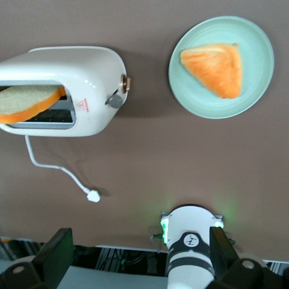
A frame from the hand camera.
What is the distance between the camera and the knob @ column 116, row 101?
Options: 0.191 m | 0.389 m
0.389 m
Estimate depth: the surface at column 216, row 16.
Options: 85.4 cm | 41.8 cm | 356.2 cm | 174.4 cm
41.8 cm
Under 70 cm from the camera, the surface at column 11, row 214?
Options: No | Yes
No
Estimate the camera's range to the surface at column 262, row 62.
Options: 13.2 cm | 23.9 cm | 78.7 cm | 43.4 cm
43.4 cm
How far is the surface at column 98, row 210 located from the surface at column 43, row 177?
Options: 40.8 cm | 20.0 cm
20.0 cm
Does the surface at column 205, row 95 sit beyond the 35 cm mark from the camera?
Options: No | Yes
Yes
